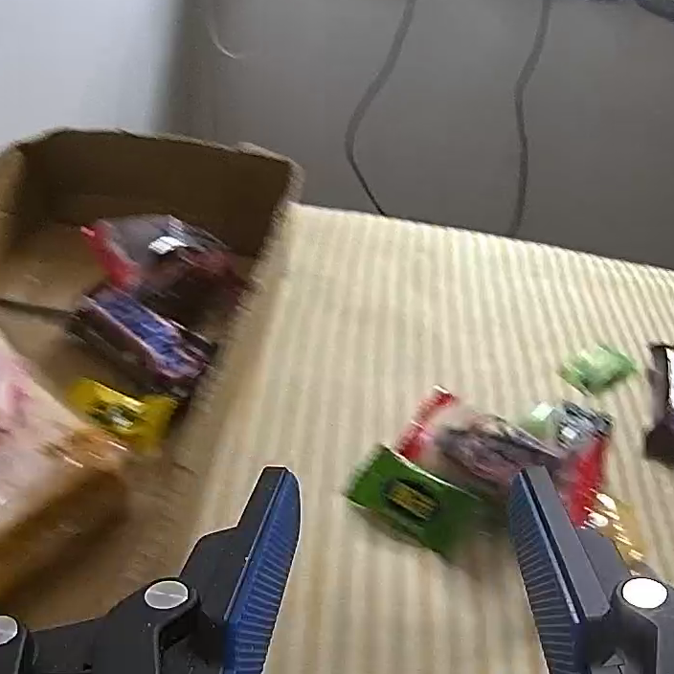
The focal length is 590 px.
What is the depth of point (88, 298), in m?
0.239
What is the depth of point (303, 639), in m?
0.170
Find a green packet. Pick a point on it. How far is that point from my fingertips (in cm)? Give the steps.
Where the fingertips would meet: pixel (403, 488), depth ≈ 13.1 cm
Green packet: pixel (429, 508), depth ≈ 20.9 cm
Forward = object depth - fingertip depth = 20.9 - 13.1 = 7.8 cm
Right of the fingertips ≈ 0.9 cm
Down from the fingertips ≈ 2.9 cm
Straight-line distance = √(forward² + right² + down²) = √(7.8² + 0.9² + 2.9²) = 8.4 cm
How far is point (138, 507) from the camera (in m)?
0.187
